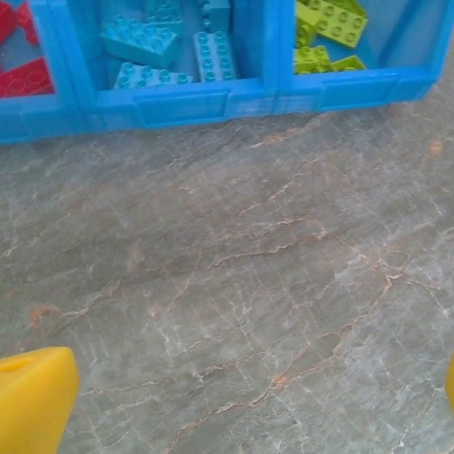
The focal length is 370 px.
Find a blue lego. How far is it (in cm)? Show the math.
Location: (214, 47)
Opposite edges: (196, 59), (231, 53)
Size in the image = sqrt((231 - 196)**2 + (59 - 53)**2) = 36 px
True size ~ 3.3 cm
Depth = focal length * true size / size in the image = 370 * 3.3 / 36 = 33.9 cm
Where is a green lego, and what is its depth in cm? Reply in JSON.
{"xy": [341, 26], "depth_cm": 39.2}
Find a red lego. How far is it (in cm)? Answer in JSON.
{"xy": [28, 79], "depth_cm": 30.9}
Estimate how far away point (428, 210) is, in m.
0.342
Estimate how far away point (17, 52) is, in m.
0.343
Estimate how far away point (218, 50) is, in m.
0.346
